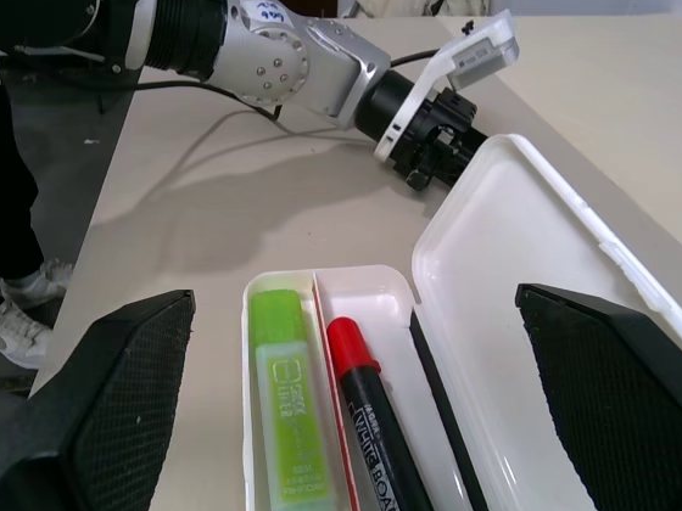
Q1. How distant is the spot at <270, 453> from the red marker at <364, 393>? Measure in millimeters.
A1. 45 mm

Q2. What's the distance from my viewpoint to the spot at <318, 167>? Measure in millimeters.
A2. 386 mm

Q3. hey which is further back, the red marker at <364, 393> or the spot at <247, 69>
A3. the spot at <247, 69>

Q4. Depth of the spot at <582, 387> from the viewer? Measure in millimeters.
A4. 79 mm

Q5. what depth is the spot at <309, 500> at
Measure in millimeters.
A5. 167 mm

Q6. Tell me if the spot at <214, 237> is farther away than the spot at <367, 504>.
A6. yes

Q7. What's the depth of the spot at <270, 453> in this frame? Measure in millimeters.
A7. 180 mm

